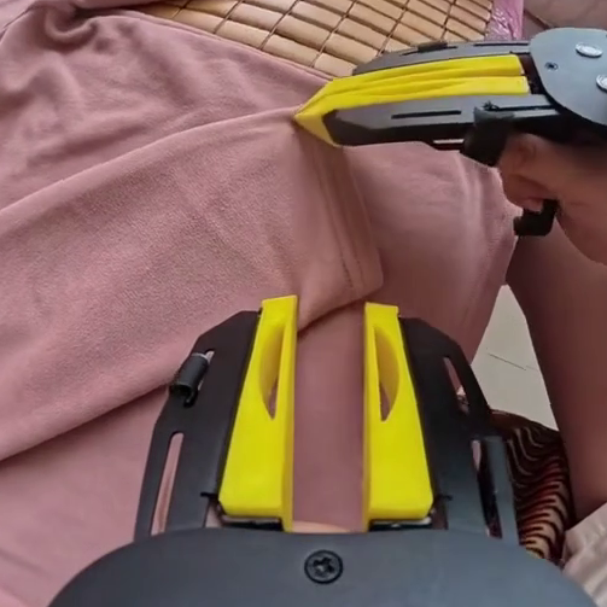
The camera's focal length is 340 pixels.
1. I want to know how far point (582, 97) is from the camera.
Roughly 0.076 meters
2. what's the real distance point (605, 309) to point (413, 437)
Roughly 0.230 meters
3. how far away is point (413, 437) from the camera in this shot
Roughly 0.072 meters
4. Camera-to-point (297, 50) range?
Roughly 0.196 meters
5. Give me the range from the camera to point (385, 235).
Roughly 0.182 meters
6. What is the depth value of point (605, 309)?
Roughly 0.188 meters
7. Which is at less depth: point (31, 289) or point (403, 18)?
Point (31, 289)
